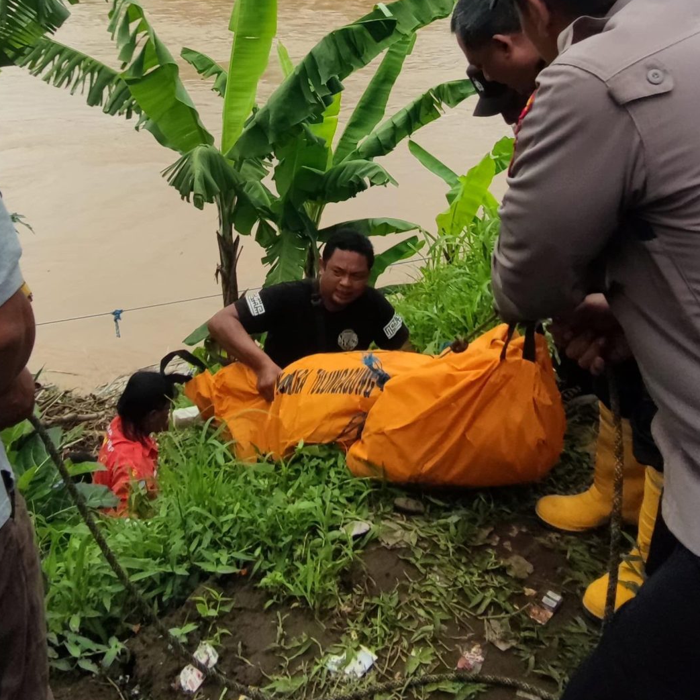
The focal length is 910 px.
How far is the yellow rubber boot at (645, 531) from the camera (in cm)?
219.5
